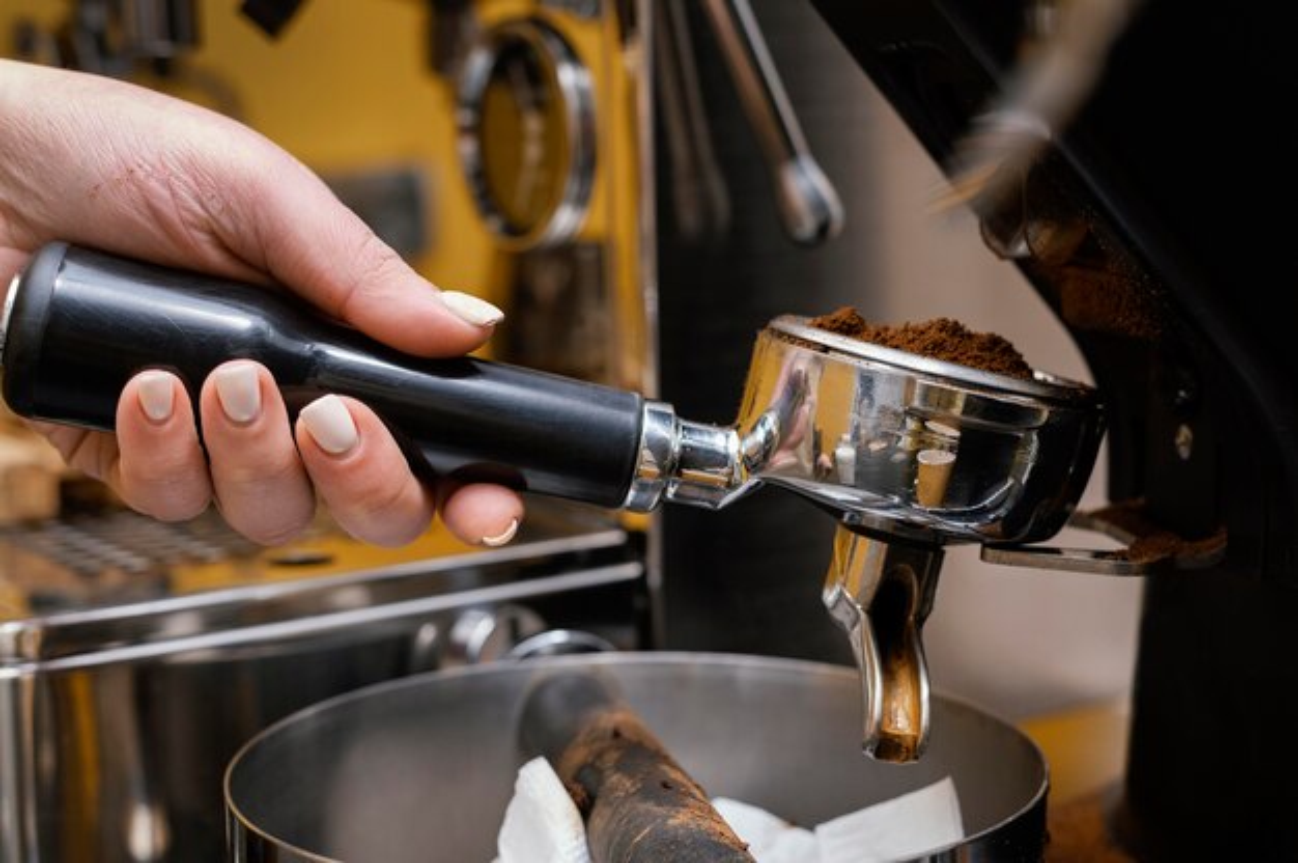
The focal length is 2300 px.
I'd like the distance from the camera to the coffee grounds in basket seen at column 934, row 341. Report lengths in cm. 51.4 cm.
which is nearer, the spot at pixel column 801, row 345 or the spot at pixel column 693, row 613 The spot at pixel column 801, row 345.
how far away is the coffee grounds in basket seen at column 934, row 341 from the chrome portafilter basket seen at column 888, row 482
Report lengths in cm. 3.3 cm.
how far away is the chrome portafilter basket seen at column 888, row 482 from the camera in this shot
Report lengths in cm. 51.0 cm.
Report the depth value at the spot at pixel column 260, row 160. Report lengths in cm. 58.1 cm.
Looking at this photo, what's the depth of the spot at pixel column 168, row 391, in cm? 53.1 cm.
